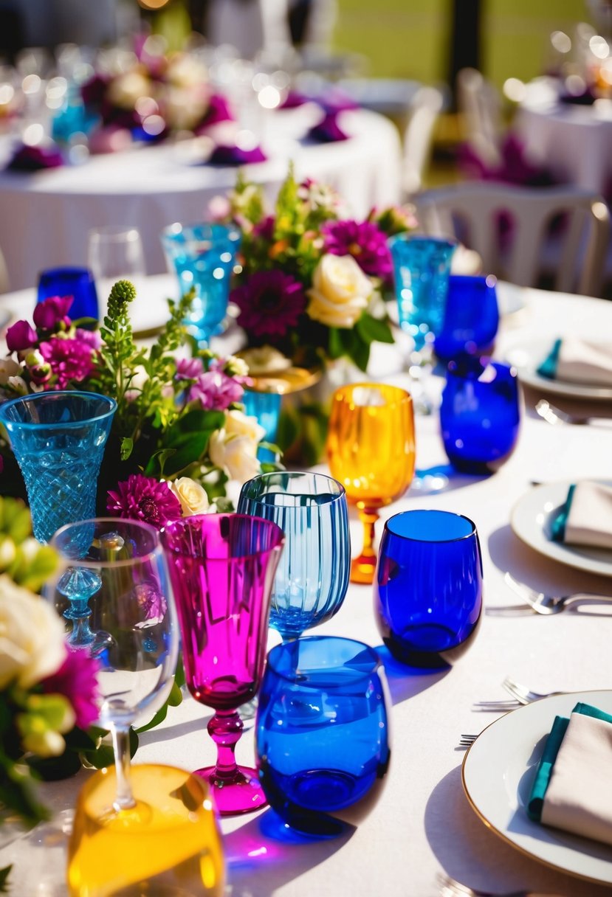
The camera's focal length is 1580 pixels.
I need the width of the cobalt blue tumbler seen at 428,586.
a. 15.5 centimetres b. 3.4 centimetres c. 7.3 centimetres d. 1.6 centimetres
c.
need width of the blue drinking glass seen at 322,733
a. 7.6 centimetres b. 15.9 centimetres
a.
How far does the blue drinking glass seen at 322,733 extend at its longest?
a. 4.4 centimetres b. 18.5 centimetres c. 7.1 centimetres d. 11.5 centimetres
d.
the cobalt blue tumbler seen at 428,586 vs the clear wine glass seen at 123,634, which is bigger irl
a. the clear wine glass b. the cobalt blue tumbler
a.
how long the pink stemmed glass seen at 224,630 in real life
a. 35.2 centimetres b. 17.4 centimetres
b.
